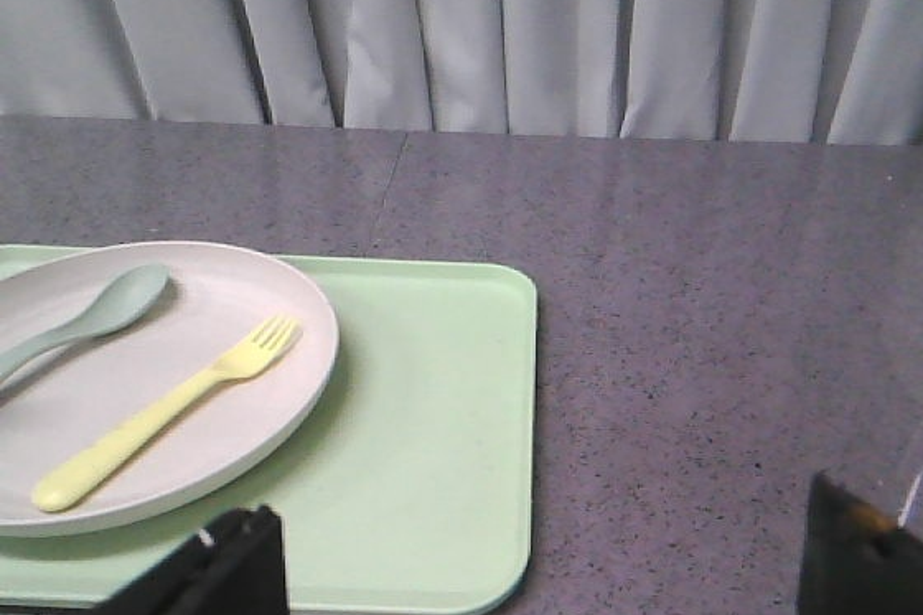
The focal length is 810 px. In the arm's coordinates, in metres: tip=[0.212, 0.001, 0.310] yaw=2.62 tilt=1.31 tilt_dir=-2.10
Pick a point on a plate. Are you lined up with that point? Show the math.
Plate: at (98, 399)
Going straight down, the gripper lands: below the image
Offset right in the image ≈ -0.230 m
Offset up in the image ≈ 0.258 m
Image right, in the arm's axes = (cos(yaw), sin(yaw)) = (cos(2.62), sin(2.62)) = (-0.867, 0.498)
Image up, in the arm's axes = (-sin(yaw), cos(yaw)) = (-0.498, -0.867)
Move = offset right × image right + offset up × image up = -0.230 × (-0.867, 0.498) + 0.258 × (-0.498, -0.867) = (0.071, -0.338) m
Target = tip + move = (0.212, 0.001) + (0.071, -0.338) = (0.283, -0.337) m
Length of the move = √(0.071² + (-0.338)²) = 0.345 m
Lined up (within 0.02 m)? 0.345 ≥ 0.02, so no
